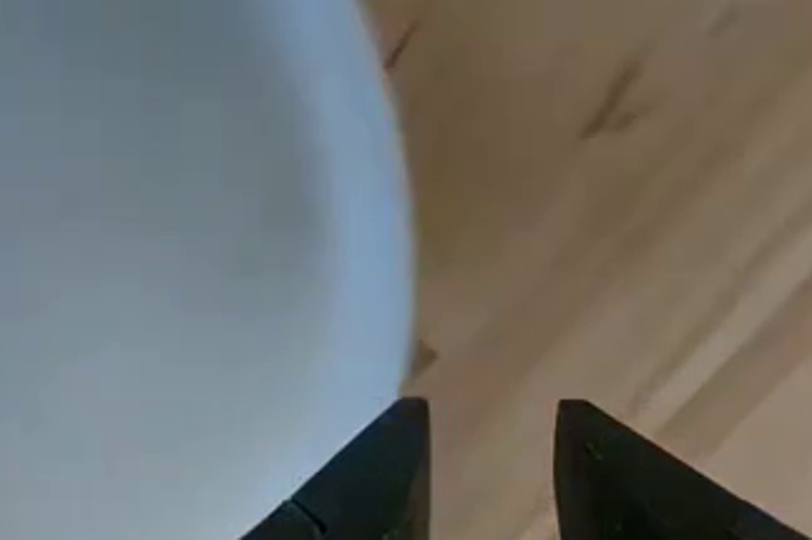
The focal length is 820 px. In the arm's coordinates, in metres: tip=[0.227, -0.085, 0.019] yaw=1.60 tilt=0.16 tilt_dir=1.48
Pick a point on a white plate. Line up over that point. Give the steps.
White plate: pixel (16, 239)
Spot straight below the gripper: (458, 343)
Error right in the image ≈ -0.067 m
Error up in the image ≈ 0.023 m
Image right, in the arm's axes = (cos(yaw), sin(yaw)) = (cos(1.60), sin(1.60)) = (-0.029, 1.000)
Image up, in the arm's axes = (-sin(yaw), cos(yaw)) = (-1.000, -0.029)
Move = error right × image right + error up × image up = -0.067 × (-0.029, 1.000) + 0.023 × (-1.000, -0.029) = (-0.021, -0.068) m
Target = tip + move = (0.227, -0.085) + (-0.021, -0.068) = (0.206, -0.153) m
Length of the move = √((-0.021)² + (-0.068)²) = 0.071 m
Lined up before the move (within 0.02 m)? 0.071 ≥ 0.02, so no
